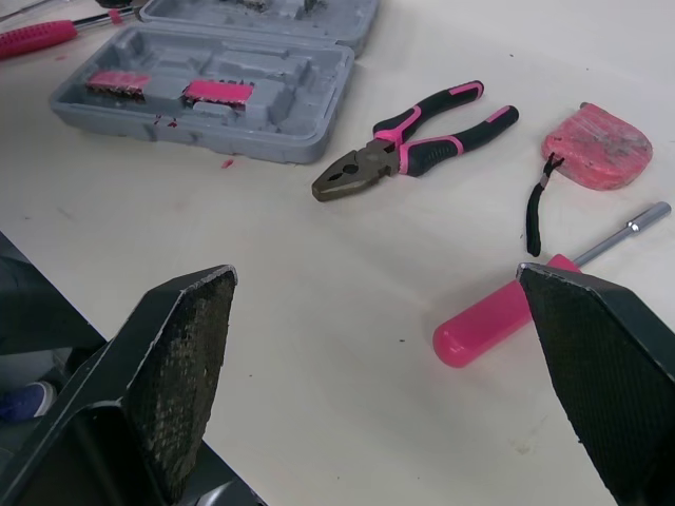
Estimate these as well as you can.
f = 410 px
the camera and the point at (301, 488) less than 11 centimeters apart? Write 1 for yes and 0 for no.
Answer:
0
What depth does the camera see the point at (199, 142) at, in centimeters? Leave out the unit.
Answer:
28.1
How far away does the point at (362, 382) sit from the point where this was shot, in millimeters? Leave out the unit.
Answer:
196
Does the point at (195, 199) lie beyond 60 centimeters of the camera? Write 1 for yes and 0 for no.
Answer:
0
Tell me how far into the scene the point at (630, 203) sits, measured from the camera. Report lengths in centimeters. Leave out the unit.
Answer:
25.6
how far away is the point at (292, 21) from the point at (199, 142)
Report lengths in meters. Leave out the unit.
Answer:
0.180
